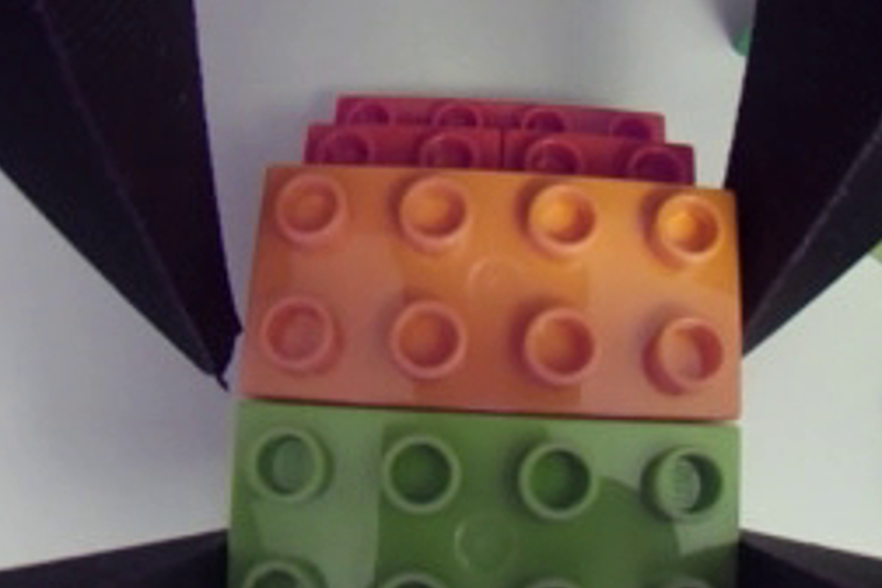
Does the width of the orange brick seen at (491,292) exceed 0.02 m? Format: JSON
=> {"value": true}
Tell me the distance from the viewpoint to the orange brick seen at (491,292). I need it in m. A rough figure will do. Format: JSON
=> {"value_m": 0.11}
